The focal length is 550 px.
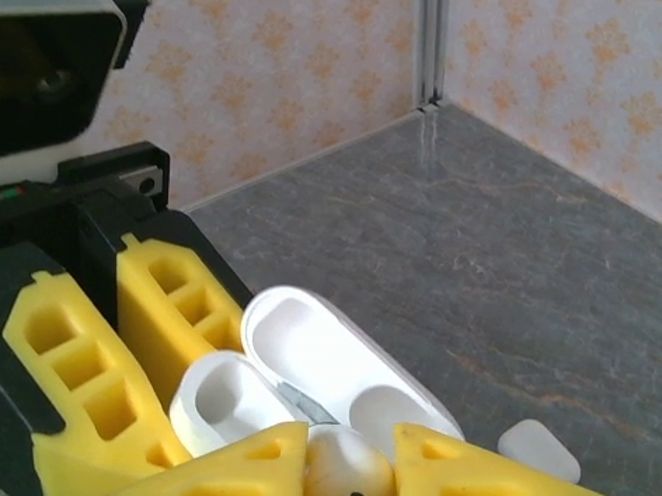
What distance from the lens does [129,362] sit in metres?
0.126

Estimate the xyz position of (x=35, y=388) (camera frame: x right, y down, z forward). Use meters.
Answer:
(-0.060, 0.029, 0.114)

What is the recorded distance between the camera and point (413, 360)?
0.512 metres

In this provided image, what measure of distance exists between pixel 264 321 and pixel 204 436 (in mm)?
27

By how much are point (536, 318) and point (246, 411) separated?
473mm

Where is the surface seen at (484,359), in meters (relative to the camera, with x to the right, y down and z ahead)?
(0.143, 0.104, 0.506)

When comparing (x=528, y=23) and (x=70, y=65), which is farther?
(x=528, y=23)

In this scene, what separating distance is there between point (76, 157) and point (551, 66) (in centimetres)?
67.6

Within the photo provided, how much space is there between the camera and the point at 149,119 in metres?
0.705

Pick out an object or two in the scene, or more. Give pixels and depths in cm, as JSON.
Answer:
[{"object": "open case", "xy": [320, 369], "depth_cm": 12.1}, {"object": "held earbud", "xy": [351, 484], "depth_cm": 8.4}]

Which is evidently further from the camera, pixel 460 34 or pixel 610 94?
pixel 460 34

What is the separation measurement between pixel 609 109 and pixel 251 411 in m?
0.668

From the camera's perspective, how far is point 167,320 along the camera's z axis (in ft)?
0.455

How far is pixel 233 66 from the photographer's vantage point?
0.725 meters

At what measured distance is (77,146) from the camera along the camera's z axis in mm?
165

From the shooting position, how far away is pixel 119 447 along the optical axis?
0.376ft

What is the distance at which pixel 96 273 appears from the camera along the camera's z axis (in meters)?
0.153

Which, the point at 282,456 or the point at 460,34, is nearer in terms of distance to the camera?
the point at 282,456
